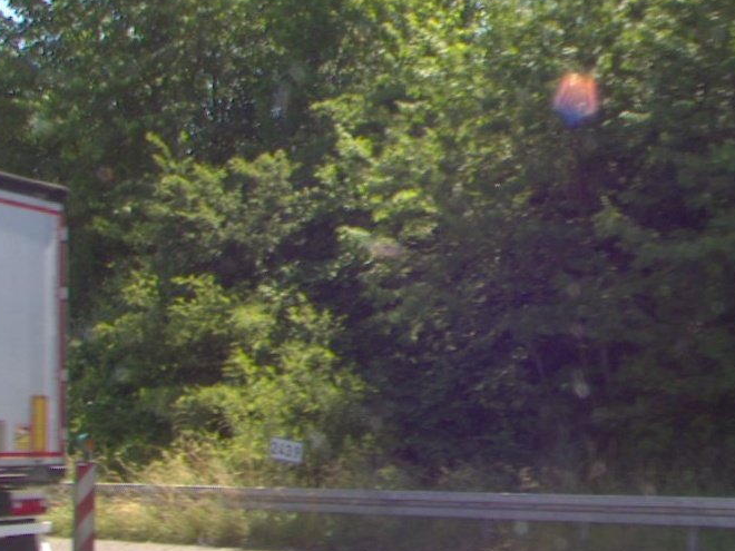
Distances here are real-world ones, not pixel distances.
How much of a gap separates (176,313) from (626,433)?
854cm

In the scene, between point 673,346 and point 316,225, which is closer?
point 673,346

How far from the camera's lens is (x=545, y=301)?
56.7 feet

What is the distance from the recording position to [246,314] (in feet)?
62.4

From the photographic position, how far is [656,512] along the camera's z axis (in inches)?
469

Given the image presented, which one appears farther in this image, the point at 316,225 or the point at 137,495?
the point at 316,225

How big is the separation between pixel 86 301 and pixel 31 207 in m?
1.04

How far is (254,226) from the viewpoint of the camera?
21.0 metres

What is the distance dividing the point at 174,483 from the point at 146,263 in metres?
6.63

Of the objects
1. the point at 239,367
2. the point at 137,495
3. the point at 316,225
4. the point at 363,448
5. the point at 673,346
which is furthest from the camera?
the point at 316,225

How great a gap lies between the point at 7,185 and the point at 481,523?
258 inches

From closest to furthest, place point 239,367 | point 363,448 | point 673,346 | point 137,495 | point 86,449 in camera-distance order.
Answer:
point 86,449, point 673,346, point 137,495, point 363,448, point 239,367

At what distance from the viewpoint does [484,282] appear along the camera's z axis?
1993 centimetres

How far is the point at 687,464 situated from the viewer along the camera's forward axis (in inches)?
617

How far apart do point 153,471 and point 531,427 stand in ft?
20.2

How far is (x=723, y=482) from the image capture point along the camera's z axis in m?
15.3

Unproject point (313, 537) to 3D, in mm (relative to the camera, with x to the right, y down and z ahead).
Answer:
(-715, 3356, 14480)

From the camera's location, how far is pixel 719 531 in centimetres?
1188

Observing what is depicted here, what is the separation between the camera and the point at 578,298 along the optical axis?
1564 cm

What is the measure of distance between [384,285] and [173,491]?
5525mm

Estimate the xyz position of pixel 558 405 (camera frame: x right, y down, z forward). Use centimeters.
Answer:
(302, 196, 1696)

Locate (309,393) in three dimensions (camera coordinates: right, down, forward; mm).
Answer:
(-1003, 2014, 19438)

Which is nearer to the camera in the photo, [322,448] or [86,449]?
[86,449]
